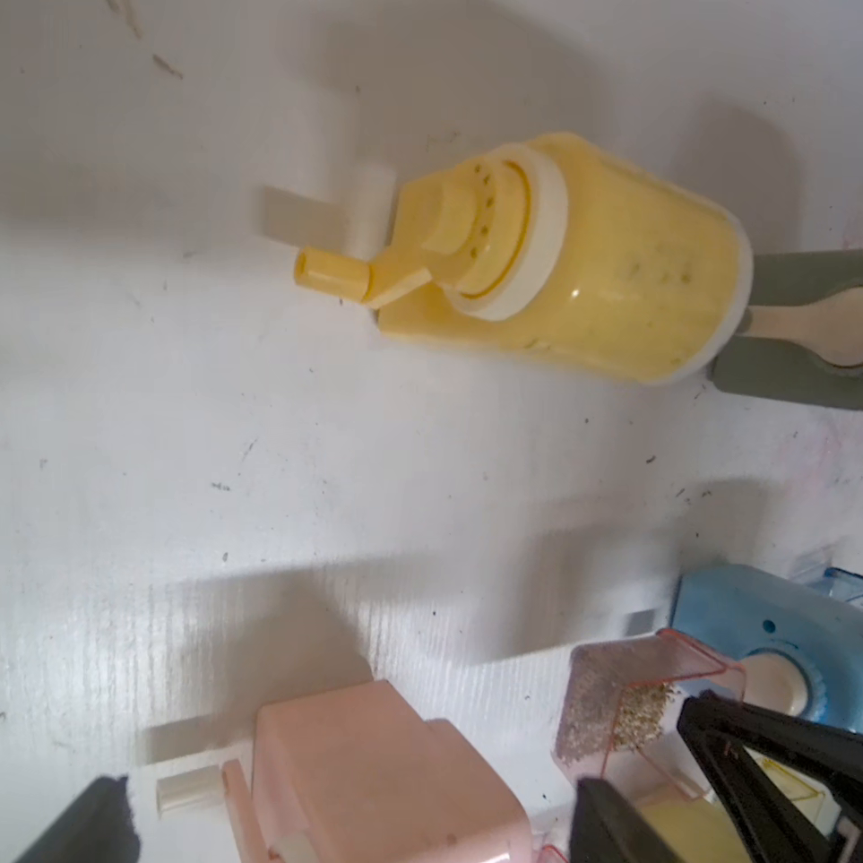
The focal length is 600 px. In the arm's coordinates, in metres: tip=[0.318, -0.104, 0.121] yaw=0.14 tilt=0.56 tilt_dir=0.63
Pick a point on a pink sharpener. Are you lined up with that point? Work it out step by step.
Pink sharpener: at (388, 845)
Going straight down, the gripper lands at: (186, 577)
Error right in the picture: about 0.032 m
Error up in the picture: about -0.052 m
Picture right, in the arm's axes = (cos(yaw), sin(yaw)) = (cos(0.14), sin(0.14)) = (0.990, 0.140)
Picture up, in the arm's axes = (-sin(yaw), cos(yaw)) = (-0.140, 0.990)
Move = error right * picture right + error up * picture up = 0.032 * (0.990, 0.140) + (-0.052) * (-0.140, 0.990) = (0.039, -0.047) m
Target = tip + move = (0.318, -0.104) + (0.039, -0.047) = (0.357, -0.151) m
Distance to move = sqrt(0.039^2 + (-0.047)^2) = 0.061 m
Lined up (within 0.02 m)? 0.061 >= 0.02, so no
